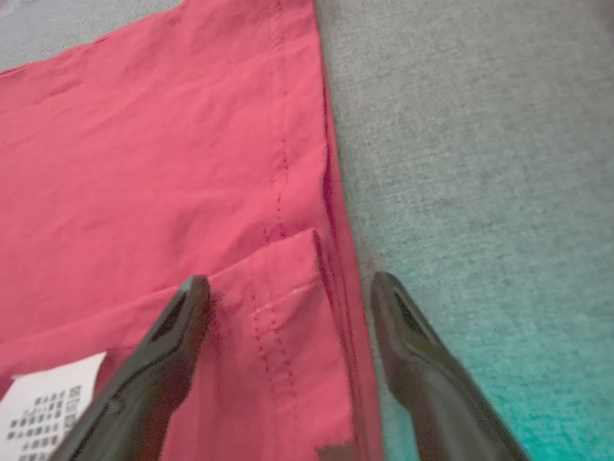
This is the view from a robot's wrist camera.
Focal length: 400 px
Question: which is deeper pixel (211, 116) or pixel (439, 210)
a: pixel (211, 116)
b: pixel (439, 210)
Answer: a

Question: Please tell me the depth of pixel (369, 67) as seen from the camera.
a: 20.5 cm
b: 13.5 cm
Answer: b

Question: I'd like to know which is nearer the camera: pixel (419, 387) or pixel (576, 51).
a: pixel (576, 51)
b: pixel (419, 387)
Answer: b

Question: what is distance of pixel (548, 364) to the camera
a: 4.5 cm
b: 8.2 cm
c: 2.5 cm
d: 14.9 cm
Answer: b

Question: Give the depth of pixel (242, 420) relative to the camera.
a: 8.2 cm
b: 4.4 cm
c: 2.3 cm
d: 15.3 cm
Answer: a

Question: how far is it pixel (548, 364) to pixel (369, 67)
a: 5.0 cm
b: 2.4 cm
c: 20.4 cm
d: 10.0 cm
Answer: d

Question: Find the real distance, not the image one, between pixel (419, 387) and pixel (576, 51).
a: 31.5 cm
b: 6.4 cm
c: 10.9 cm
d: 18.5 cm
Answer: c

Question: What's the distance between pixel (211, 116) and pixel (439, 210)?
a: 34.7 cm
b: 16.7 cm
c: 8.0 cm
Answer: c

